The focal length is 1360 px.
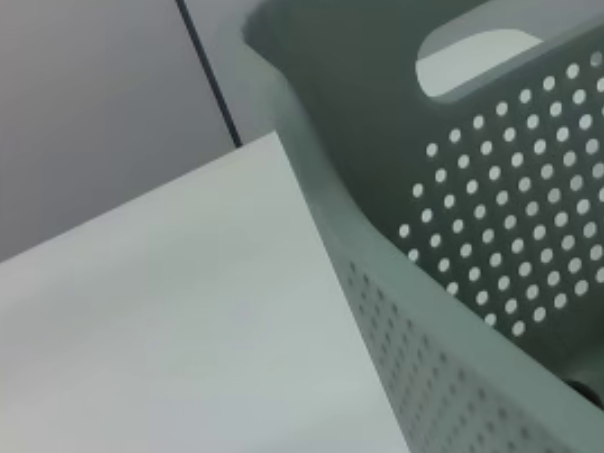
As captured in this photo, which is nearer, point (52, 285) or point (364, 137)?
point (364, 137)

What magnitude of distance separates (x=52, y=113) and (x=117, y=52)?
5.3 cm

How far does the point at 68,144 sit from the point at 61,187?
28 mm

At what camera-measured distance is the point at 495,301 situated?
48.1cm

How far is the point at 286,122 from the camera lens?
345mm

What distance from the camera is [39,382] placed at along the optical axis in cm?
64.9

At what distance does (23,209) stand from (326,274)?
0.282 metres

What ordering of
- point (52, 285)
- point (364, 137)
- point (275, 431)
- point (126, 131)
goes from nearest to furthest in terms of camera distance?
point (364, 137) < point (275, 431) < point (52, 285) < point (126, 131)

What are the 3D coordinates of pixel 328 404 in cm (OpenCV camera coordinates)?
(1.1, 7.3, 55.4)

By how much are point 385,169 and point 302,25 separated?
5.8 centimetres

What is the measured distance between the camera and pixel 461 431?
1.143 feet

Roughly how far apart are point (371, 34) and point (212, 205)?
0.326 metres

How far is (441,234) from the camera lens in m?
0.462

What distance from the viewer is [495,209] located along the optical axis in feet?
1.543

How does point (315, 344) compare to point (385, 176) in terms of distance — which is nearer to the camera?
point (385, 176)

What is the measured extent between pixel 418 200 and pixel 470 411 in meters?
0.138

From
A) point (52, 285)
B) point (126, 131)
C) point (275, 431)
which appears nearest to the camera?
point (275, 431)

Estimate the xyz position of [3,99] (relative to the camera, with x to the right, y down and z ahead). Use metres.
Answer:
(-0.173, -0.074, 0.827)

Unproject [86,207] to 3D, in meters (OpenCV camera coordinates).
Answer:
(-0.133, -0.012, 0.868)

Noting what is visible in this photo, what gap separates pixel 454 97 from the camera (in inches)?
17.86

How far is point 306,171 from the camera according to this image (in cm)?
35.1

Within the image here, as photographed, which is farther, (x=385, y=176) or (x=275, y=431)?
(x=275, y=431)

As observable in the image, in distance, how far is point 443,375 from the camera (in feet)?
1.106
